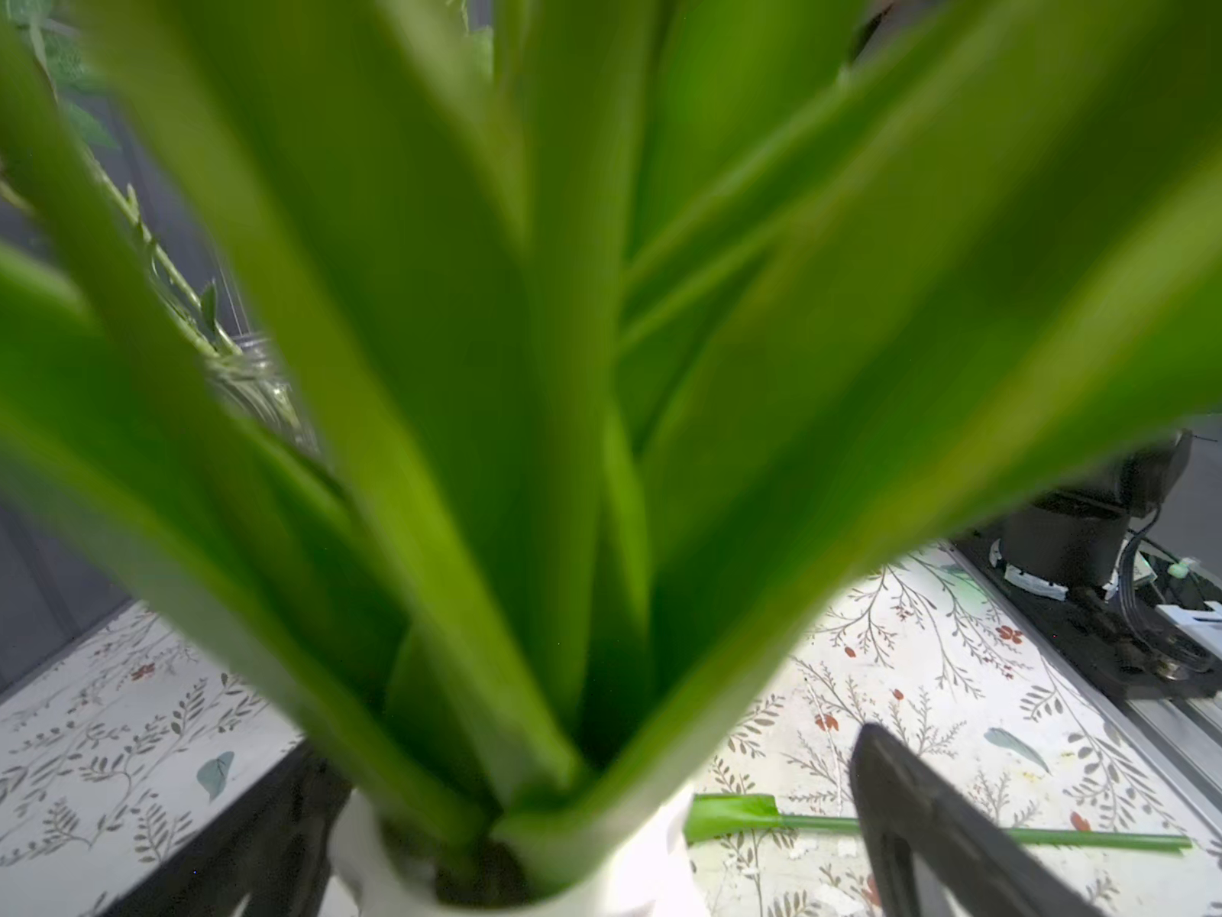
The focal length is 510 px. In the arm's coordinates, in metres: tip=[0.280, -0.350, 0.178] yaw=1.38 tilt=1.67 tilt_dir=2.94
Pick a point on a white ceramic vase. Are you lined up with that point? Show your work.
White ceramic vase: pixel (643, 883)
Where the gripper would land if it went straight down: below the image
Error right in the image ≈ 0.007 m
Error up in the image ≈ -0.026 m, ignoring height (the point only appears above the landing spot because of the viewpoint)
Image right, in the arm's axes = (cos(yaw), sin(yaw)) = (cos(1.38), sin(1.38)) = (0.190, 0.982)
Image up, in the arm's axes = (-sin(yaw), cos(yaw)) = (-0.982, 0.190)
Move = error right × image right + error up × image up = 0.007 × (0.190, 0.982) + (-0.026) × (-0.982, 0.190) = (0.027, 0.002) m
Target = tip + move = (0.280, -0.350) + (0.027, 0.002) = (0.307, -0.348) m
Length of the move = √(0.027² + 0.002²) = 0.027 m
Lined up (within 0.02 m)? 0.027 ≥ 0.02, so no
